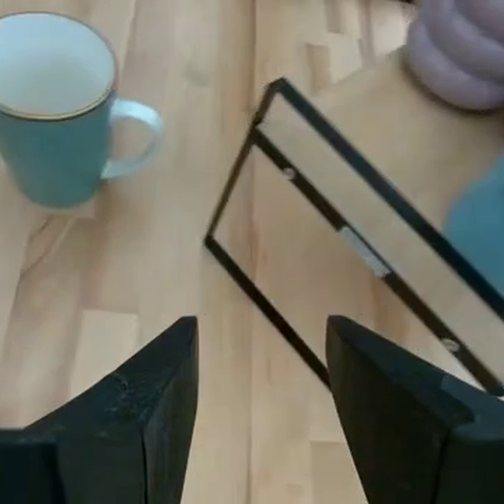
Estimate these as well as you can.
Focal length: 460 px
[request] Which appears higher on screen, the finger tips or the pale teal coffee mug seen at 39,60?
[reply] The pale teal coffee mug seen at 39,60.
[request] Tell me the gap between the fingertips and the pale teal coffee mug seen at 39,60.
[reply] Approx. 0.269 meters.
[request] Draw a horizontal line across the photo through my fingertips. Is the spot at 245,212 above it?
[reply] Yes.
